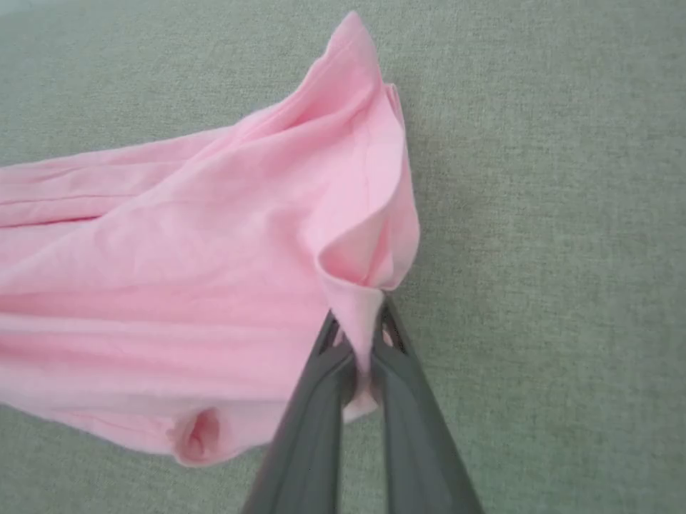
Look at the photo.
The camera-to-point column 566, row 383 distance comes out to 11.4 cm.
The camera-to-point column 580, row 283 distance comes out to 12.4 cm.
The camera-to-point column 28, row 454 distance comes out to 18.0 cm.
